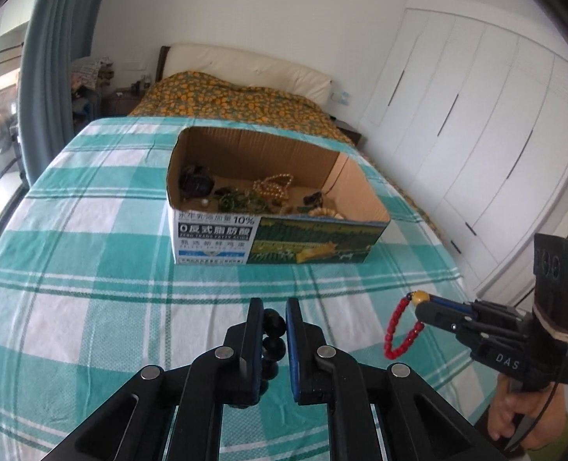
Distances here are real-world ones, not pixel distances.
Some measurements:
The spot at (383, 373) lies at a distance from the spot at (70, 198) of about forty-three centimetres.
The camera depth at the spot at (225, 135) is thirty-six centimetres.
In this image, the spot at (391, 80) is behind the spot at (86, 324) by roughly two hundred seven centimetres.
The image puts the spot at (108, 244) at a depth of twenty-four centimetres.
In this photo, of the spot at (70, 198) and the spot at (383, 373), the more distant one is the spot at (70, 198).
The straight-line distance between the spot at (152, 147) and the spot at (225, 135) is twenty centimetres.
